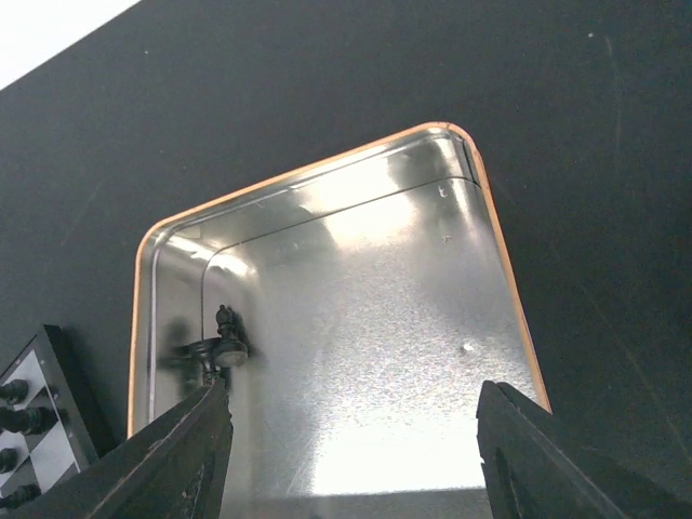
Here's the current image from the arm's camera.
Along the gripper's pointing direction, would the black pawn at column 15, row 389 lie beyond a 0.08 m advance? yep
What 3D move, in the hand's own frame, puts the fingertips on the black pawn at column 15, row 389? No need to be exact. The hand-frame displacement from the fingertips to the black pawn at column 15, row 389 is 0.23 m to the left, 0.14 m down and 0.15 m forward.
